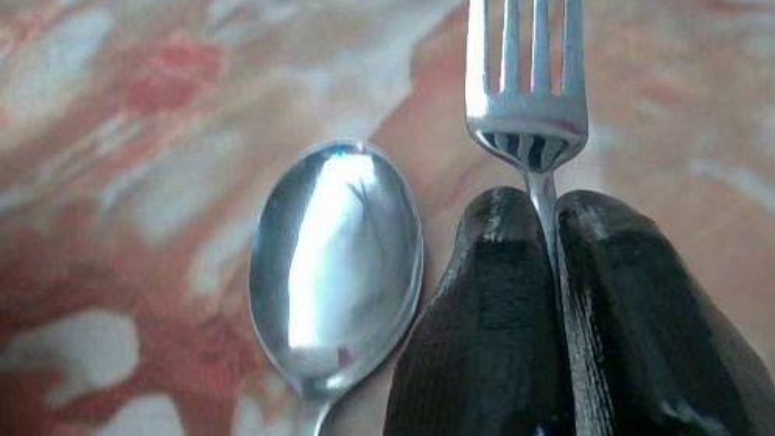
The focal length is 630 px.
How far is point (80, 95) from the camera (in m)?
0.212
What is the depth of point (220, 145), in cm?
18.0
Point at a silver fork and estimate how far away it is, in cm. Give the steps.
Position in the image: (536, 131)
Endpoints: (466, 98), (585, 98)
Size in pixels = 585 - 466 = 119 px
True size ≈ 2.8 cm
Distance = focal length × true size / size in pixels = 630 × 2.8 / 119 = 14.8 cm
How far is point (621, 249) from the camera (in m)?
0.071
